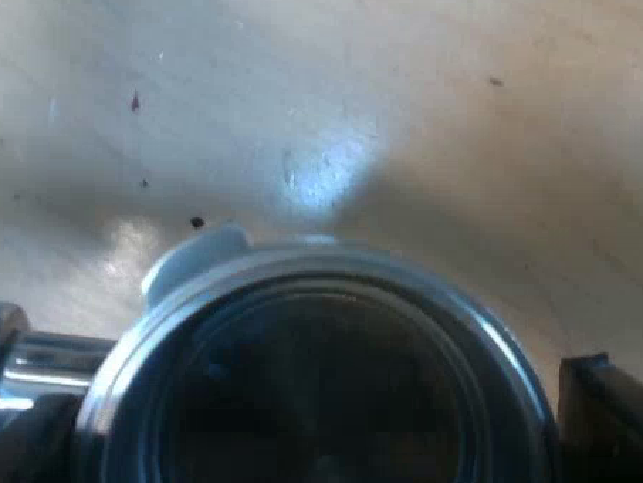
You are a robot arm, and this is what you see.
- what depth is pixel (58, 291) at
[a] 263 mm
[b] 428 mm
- [a]
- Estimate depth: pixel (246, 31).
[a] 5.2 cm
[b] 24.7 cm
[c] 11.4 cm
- [b]
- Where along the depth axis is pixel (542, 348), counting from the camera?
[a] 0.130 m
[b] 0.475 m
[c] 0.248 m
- [c]
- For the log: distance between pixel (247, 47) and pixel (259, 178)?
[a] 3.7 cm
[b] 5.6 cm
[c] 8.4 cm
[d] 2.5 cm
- [a]
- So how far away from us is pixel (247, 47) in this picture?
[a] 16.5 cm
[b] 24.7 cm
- [b]
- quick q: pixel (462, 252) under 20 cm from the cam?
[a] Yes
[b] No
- [b]
